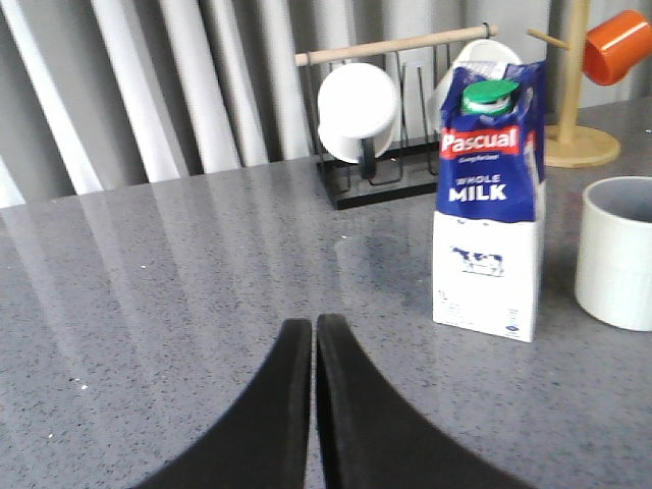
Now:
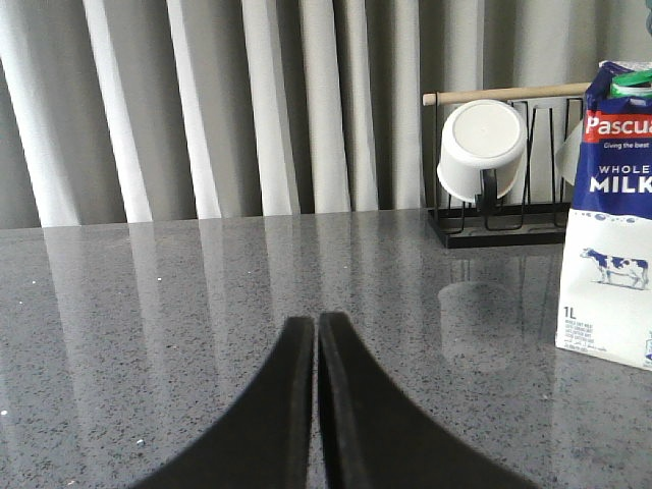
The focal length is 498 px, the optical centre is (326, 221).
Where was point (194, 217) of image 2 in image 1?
[72, 193]
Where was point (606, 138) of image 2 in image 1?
[461, 154]
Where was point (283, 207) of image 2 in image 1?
[169, 171]
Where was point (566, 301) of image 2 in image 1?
[439, 285]
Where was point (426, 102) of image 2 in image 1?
[299, 63]
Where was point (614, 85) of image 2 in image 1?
[465, 99]
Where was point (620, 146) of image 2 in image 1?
[474, 159]
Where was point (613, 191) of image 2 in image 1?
[470, 199]
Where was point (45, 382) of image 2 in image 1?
out of view
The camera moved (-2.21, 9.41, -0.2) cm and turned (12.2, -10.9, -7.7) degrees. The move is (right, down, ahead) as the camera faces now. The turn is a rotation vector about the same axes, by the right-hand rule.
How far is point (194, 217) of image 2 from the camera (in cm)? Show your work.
Match in image 1: (72, 193)
Lens distortion: small
Corrected for the turn = (72, 193) rotated by (-12.2, 10.9, 7.7) degrees = (180, 272)
Parallax in y = 272 − 217 = 55 px
Pixels from centre = 272 − 221 = 51 px
Depth = (focal length × move down − pixels from centre × move ahead) ÷ parallax = (498 × 9.41 − 51 × (-0.2)) ÷ 55 = (4686.18 − (-10.2)) ÷ 55 = 4696.38 ÷ 55 = 85.4 cm
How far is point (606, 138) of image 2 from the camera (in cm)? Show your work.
Match in image 1: (461, 154)
Lens distortion: small
Corrected for the turn = (461, 154) rotated by (-12.2, 10.9, 7.7) degrees = (570, 286)
Parallax in y = 286 − 138 = 148 px
Pixels from centre = 286 − 221 = 65 px
Depth = (focal length × move down − pixels from centre × move ahead) ÷ parallax = (498 × 9.41 − 65 × (-0.2)) ÷ 148 = (4686.18 − (-13)) ÷ 148 = 4699.18 ÷ 148 = 31.8 cm
